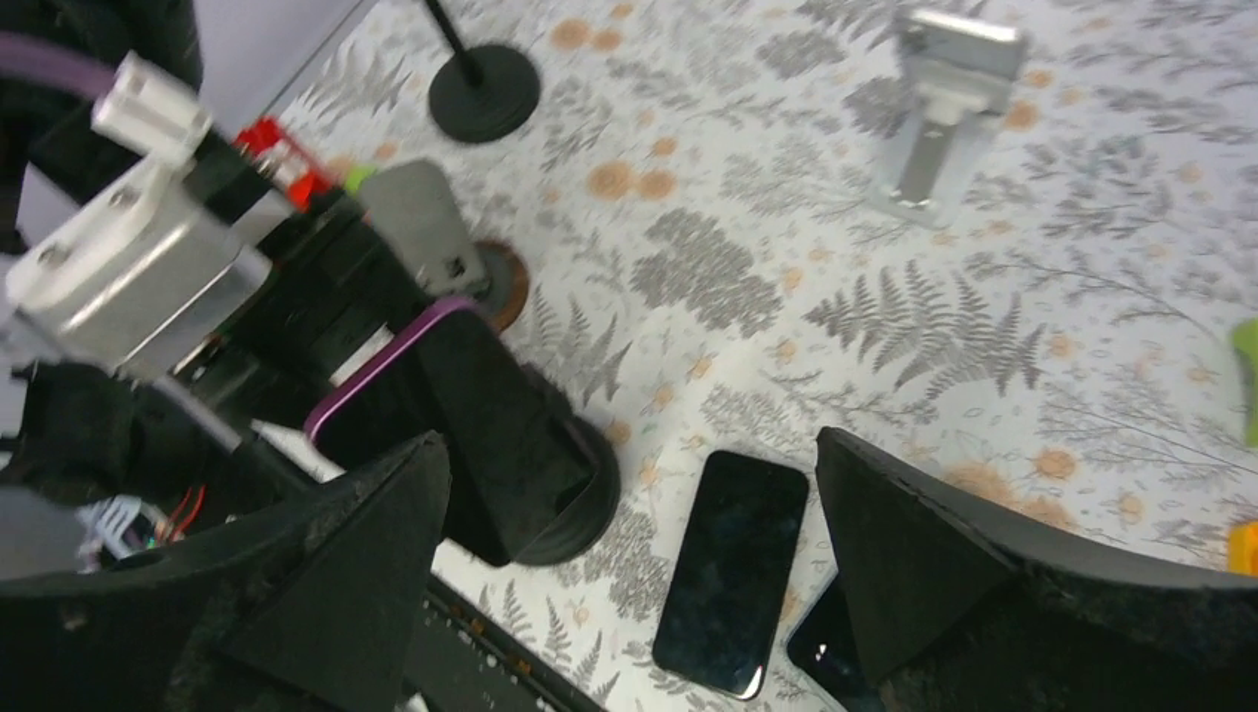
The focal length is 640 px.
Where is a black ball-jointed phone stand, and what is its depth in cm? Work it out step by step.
Pixel: (487, 85)
Edges: (438, 72), (535, 69)
Span in the image = sqrt((535 - 438)^2 + (72 - 69)^2) = 97 px
True span ≈ 9.6 cm
Depth = focal length * true span / span in the image = 640 * 9.6 / 97 = 63.3 cm
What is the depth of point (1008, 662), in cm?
7.3
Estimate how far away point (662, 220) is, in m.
0.525
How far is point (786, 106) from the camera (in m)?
0.537
